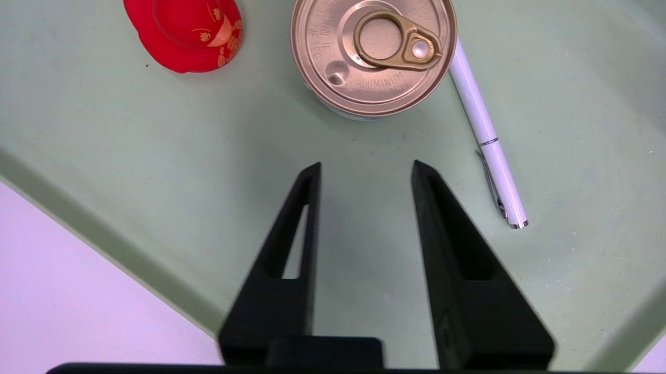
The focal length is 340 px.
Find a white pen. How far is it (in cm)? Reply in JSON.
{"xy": [498, 173], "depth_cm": 17.1}
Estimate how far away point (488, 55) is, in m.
0.172
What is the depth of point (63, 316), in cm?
18.1
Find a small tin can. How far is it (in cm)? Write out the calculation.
Pixel: (373, 45)
Opposite edges: (295, 60), (451, 60)
Size in pixels = 451 - 295 = 156 px
True size ≈ 6.4 cm
Distance = focal length * true size / size in pixels = 340 * 6.4 / 156 = 13.9 cm
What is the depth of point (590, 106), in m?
0.175
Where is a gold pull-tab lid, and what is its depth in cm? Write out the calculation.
Pixel: (417, 56)
Opposite edges: (353, 36), (440, 43)
Size in pixels = sqrt((440 - 353)^2 + (43 - 36)^2) = 87 px
True size ≈ 3.5 cm
Distance = focal length * true size / size in pixels = 340 * 3.5 / 87 = 13.7 cm
